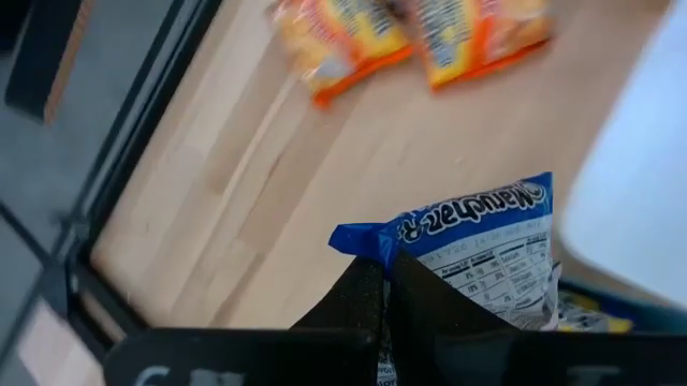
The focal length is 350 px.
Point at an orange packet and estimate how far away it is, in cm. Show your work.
Position in the image: (478, 33)
Endpoints: (420, 45), (541, 45)
Apparent size = 541 - 420 = 121 px
Physical size ~ 10.9 cm
Distance = focal length * physical size / apparent size = 350 * 10.9 / 121 = 31.5 cm
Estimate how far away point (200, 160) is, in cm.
46.3
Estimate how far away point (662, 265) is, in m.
0.27
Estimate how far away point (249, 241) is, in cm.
42.4
